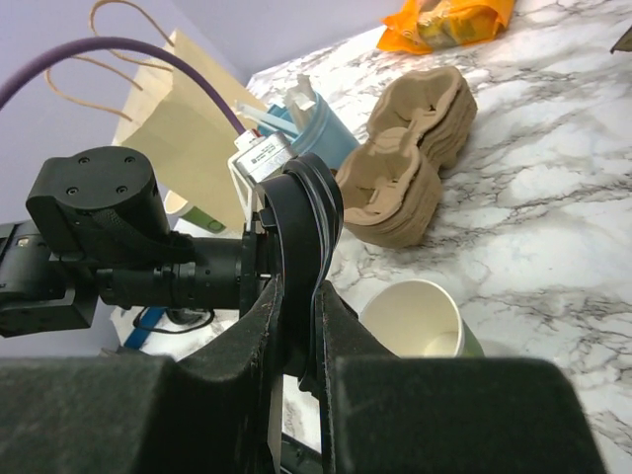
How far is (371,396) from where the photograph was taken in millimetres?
33

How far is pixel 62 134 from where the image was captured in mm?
722

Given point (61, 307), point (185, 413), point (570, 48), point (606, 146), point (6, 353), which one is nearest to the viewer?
point (185, 413)

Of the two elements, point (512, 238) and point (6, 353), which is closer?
point (512, 238)

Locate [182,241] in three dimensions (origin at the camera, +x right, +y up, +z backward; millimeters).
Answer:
(-100, -2, -284)

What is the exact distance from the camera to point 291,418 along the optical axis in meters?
0.454

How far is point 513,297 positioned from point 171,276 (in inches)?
12.10

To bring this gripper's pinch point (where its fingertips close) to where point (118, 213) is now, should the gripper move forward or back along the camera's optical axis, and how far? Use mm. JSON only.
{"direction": "forward", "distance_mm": 69}

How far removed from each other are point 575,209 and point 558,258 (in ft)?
0.173

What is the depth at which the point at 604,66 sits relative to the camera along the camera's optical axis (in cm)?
42.2

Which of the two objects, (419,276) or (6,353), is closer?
(419,276)

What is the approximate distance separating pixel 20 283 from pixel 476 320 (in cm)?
37.8

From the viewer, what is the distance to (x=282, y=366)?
0.117m

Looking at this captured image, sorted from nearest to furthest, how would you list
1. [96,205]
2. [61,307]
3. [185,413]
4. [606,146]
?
1. [185,413]
2. [96,205]
3. [61,307]
4. [606,146]

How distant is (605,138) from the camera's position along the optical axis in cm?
38.5

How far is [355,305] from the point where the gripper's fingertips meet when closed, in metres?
0.334

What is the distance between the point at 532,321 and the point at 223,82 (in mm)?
479

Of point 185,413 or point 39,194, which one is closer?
point 185,413

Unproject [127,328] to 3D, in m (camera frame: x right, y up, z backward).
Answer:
(-0.354, -0.166, -0.715)

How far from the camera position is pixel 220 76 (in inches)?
21.38

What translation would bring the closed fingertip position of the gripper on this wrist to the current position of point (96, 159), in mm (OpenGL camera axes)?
(-130, 68, -86)

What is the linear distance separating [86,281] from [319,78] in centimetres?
64.6

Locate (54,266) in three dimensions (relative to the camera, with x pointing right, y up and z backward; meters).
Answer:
(-0.175, -0.018, -0.254)

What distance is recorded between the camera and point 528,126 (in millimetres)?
444

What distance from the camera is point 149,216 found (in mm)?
237

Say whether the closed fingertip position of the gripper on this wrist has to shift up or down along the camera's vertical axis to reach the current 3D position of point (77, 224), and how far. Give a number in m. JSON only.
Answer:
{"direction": "up", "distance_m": 0.028}

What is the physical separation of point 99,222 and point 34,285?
87 millimetres
